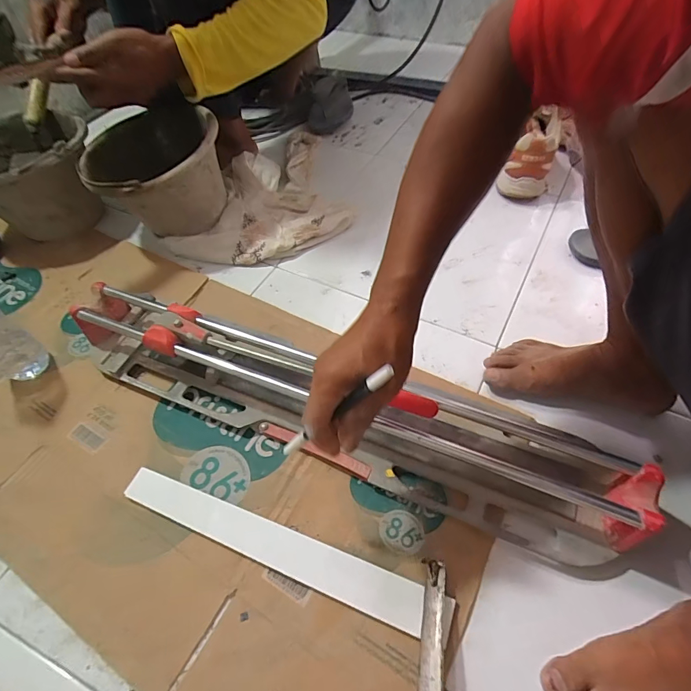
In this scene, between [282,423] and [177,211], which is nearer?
[282,423]

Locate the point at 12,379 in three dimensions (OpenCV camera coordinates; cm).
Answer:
(-51.5, 5.2, 61.9)

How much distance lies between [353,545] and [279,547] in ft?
0.273

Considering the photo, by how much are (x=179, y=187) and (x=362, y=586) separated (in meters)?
0.653

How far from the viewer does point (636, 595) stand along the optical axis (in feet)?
1.332

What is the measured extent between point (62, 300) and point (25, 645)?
529 millimetres

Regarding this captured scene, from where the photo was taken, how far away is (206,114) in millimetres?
747

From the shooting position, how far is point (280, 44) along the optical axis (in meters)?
0.675

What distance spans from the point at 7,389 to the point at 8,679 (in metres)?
0.389

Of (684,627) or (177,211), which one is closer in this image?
(684,627)

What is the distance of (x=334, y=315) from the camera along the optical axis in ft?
2.131

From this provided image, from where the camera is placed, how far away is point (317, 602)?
1.366 ft

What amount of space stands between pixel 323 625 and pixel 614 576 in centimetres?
30.7

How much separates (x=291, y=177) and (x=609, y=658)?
0.907 meters

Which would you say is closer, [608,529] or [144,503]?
[608,529]

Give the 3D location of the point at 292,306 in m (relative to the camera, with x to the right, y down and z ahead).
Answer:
(-0.089, -0.065, 0.669)

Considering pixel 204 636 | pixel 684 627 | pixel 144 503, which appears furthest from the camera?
pixel 144 503

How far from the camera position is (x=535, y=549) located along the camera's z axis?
421mm

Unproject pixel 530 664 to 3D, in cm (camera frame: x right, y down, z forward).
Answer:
(17.7, 30.6, 38.3)

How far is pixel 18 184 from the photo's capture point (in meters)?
0.712

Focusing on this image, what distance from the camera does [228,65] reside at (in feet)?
2.157

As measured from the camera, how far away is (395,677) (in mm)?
378

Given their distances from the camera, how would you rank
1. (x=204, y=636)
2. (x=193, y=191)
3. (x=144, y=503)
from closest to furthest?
(x=204, y=636) → (x=144, y=503) → (x=193, y=191)
